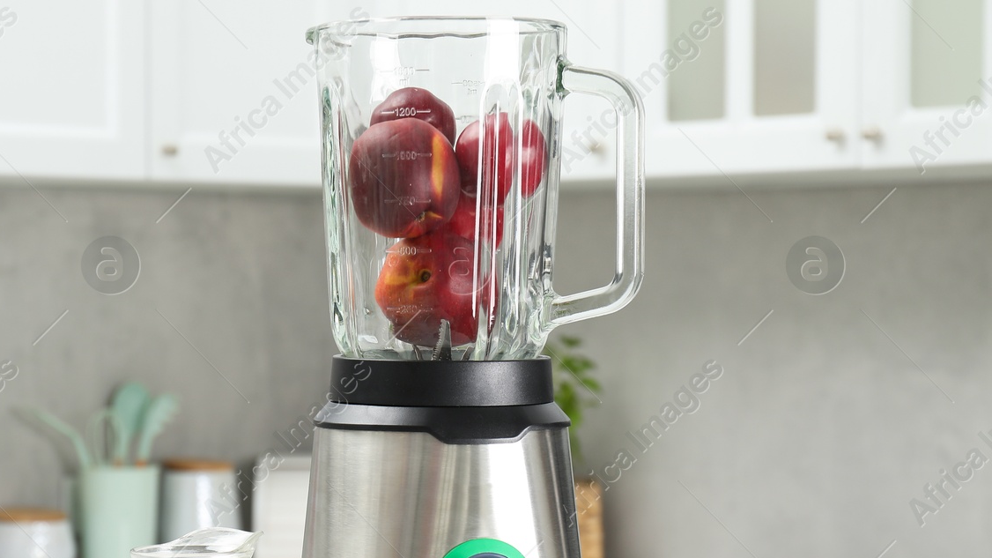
From where this photo was taken, how far away is the blender seen at [449, 361]? Answer: 115.2 centimetres
Estimate the distance from the camera to the blender glass pitcher seen at [456, 186]. Answer: 118.2 centimetres
Range to the point at [462, 187]? Answer: 119.1 centimetres
Distance of the point at [348, 411] from camera < 200 centimetres? Answer: Yep
What's the camera depth reading for the point at [485, 308]? Answer: 119.8 centimetres
Depth estimate for the point at [532, 211], please. Answer: 121.9 centimetres
What's the straight distance from the point at [462, 187] over to the blender seen at [449, 361]? Answer: 10.1 centimetres
